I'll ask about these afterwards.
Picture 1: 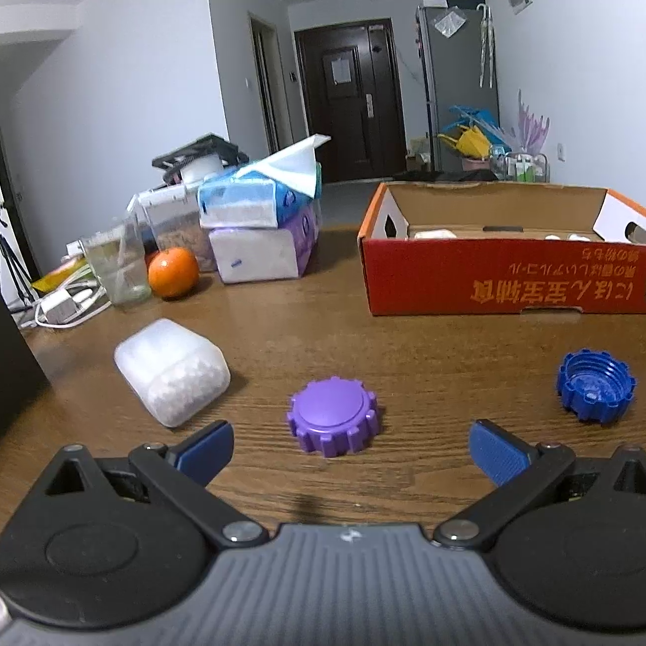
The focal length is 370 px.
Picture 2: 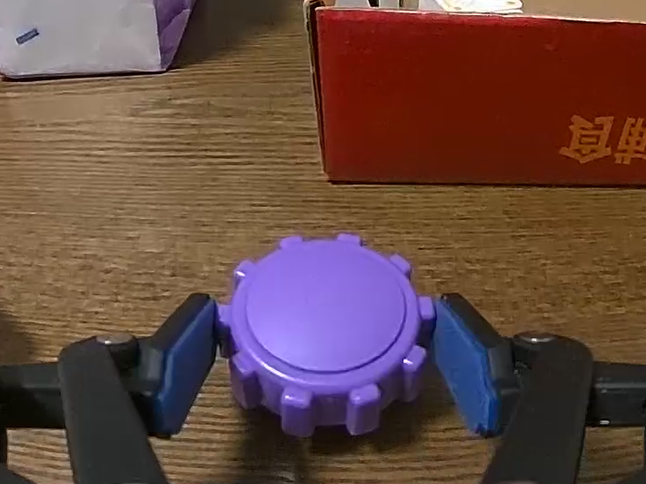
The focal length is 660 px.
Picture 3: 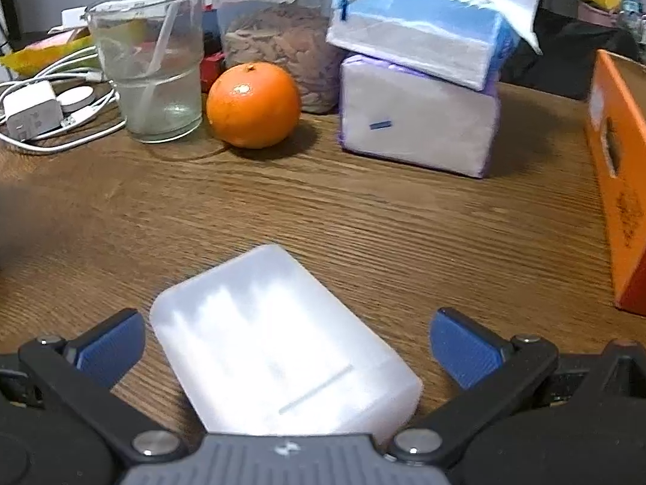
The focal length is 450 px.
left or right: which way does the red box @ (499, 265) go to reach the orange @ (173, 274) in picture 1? Left
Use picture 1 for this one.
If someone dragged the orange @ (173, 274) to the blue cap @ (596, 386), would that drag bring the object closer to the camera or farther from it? Closer
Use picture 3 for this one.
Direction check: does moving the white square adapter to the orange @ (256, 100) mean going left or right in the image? Right
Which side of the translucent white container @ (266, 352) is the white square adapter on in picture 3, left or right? Left
